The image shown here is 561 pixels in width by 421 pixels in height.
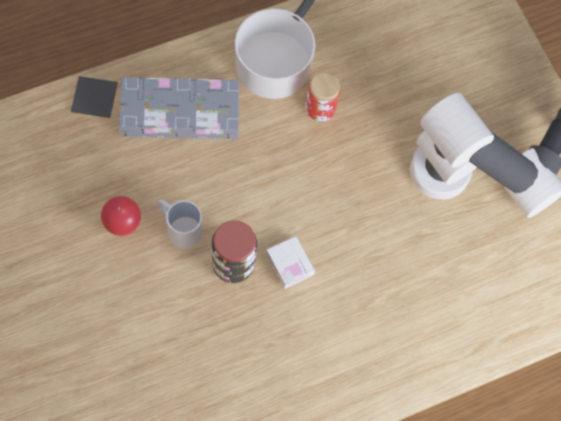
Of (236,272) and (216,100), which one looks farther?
(216,100)

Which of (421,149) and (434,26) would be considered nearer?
(421,149)

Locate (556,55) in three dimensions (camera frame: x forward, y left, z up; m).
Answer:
(3.499, -0.870, 0.488)

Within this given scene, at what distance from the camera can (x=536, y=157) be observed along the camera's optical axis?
2.29 metres

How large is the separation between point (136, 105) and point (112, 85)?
101 mm

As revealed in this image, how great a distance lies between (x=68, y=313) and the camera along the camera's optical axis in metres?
2.23

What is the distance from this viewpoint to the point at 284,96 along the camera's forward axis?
7.937 ft

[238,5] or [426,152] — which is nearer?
[426,152]

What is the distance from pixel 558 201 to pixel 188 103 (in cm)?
81.8

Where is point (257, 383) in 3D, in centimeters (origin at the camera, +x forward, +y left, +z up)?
(220.0, 4.6, -34.3)

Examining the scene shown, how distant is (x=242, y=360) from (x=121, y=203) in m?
0.40

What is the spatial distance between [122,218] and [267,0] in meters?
1.48

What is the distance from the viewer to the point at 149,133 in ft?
7.71

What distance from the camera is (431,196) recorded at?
7.699ft

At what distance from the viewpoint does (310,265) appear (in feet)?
7.43

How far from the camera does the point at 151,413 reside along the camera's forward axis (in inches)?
85.36

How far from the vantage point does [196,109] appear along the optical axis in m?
2.34
